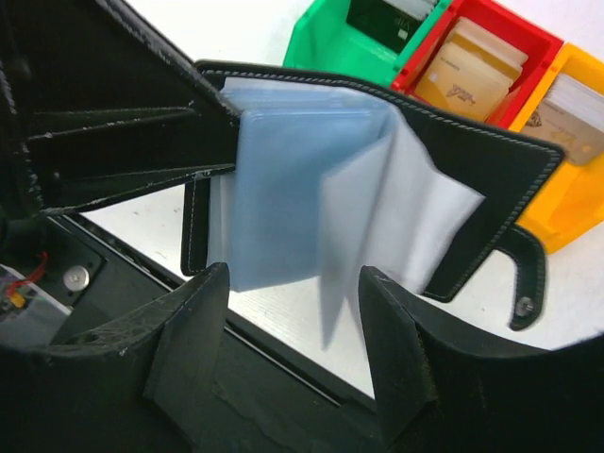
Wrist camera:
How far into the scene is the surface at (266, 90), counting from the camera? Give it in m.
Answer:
approx. 0.136 m
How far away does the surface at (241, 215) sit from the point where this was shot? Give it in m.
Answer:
approx. 0.147 m
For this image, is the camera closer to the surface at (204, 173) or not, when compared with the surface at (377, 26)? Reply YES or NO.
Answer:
YES
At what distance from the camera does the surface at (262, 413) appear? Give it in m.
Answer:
approx. 0.410 m
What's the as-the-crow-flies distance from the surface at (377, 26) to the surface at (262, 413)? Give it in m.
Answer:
approx. 0.475 m
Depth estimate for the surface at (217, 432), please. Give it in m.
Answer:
approx. 0.410 m
